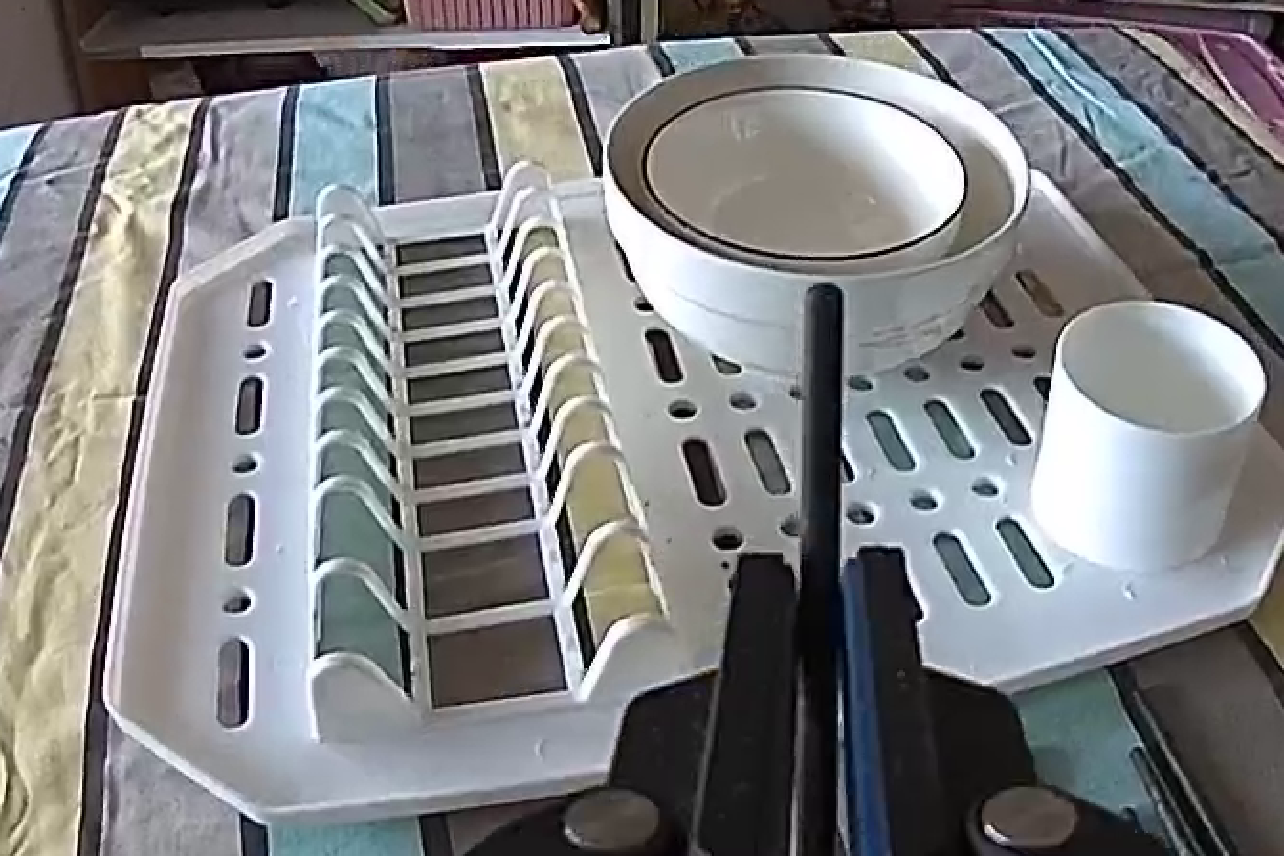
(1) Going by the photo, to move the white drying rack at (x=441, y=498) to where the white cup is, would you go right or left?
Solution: right
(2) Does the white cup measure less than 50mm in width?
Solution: nope
